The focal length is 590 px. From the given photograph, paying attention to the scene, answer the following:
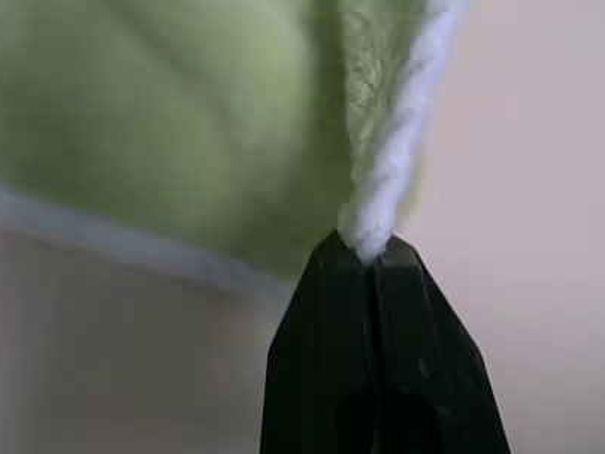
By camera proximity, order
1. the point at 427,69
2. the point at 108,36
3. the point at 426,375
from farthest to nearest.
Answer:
the point at 108,36 → the point at 427,69 → the point at 426,375

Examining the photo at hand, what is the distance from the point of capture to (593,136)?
18.5 cm

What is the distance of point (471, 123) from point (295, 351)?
119 mm

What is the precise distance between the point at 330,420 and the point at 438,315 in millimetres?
26

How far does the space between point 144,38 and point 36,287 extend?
76 millimetres

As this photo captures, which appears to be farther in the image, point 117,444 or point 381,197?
point 117,444

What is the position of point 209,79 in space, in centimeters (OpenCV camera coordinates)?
(-2.4, -3.8, 14.9)

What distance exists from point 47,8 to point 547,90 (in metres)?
0.15

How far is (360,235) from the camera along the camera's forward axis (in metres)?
0.10

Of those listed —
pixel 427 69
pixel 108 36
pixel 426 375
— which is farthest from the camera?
pixel 108 36

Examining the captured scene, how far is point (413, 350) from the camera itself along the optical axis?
0.08m

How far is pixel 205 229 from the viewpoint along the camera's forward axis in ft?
0.55

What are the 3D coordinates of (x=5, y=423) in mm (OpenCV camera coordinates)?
(-85, 56, 171)

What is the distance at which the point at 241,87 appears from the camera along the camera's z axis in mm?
145

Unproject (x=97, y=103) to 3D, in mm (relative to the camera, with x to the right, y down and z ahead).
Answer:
(-55, -33, 155)

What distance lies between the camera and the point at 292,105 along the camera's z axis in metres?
0.15

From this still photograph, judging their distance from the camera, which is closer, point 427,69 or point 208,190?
point 427,69

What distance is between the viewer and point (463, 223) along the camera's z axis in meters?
0.18

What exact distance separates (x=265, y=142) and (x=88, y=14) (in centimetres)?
5.8

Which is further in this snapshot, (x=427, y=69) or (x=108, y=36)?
(x=108, y=36)

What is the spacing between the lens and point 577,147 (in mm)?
185

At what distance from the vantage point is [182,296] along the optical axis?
0.17 m

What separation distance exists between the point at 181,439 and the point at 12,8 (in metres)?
0.13
